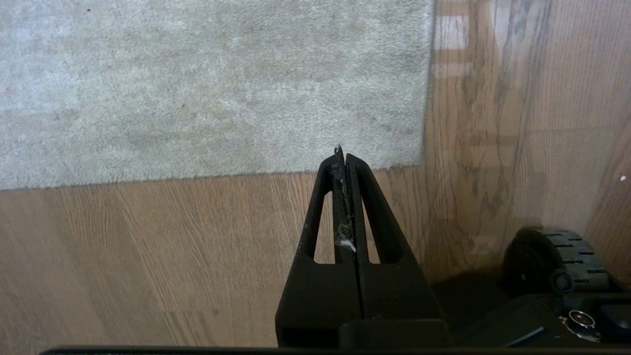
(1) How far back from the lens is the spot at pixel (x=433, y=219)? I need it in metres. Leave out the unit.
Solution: 0.521
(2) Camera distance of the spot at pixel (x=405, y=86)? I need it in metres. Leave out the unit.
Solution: 0.420
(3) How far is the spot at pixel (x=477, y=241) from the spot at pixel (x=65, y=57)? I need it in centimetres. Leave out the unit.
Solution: 67.9
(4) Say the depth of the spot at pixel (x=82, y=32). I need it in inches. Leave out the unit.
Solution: 16.2
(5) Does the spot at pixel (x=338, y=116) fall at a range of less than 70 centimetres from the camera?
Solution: Yes
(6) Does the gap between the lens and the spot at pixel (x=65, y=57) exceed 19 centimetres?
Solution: Yes
